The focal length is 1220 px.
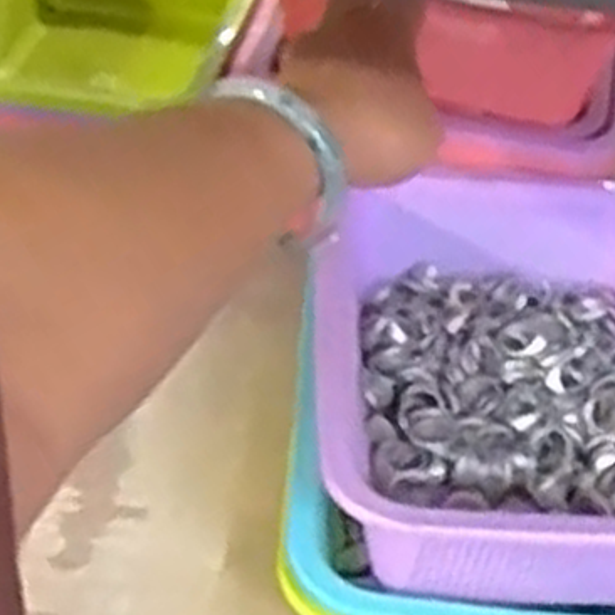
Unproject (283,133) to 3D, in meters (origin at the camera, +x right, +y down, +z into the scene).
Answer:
(-0.008, -0.058, 0.406)

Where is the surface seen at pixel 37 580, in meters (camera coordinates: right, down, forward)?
(-0.124, 0.127, 0.584)

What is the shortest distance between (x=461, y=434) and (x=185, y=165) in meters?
0.229

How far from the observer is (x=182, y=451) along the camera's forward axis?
66.2cm

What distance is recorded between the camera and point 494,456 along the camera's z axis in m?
0.542

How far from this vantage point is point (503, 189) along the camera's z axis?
65.9cm

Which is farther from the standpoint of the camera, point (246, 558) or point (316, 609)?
point (246, 558)

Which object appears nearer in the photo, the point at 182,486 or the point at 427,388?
the point at 427,388

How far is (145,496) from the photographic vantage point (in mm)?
629

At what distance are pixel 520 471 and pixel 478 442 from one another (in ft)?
0.075

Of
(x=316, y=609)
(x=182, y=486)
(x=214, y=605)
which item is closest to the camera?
(x=316, y=609)

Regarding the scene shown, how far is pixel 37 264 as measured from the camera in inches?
12.05

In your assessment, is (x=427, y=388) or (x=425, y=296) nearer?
(x=427, y=388)

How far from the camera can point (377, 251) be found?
645 mm

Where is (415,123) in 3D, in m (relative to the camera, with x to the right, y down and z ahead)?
(0.044, -0.074, 0.486)

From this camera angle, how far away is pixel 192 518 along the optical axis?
0.619 meters

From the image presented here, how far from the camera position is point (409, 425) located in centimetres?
55.4

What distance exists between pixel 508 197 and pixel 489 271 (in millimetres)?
42

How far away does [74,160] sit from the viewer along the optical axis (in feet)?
1.058

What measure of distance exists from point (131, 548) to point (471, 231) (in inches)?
9.43

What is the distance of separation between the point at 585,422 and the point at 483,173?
0.549 feet

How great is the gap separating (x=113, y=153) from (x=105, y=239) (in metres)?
0.025

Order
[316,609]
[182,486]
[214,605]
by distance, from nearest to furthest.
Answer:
[316,609]
[214,605]
[182,486]
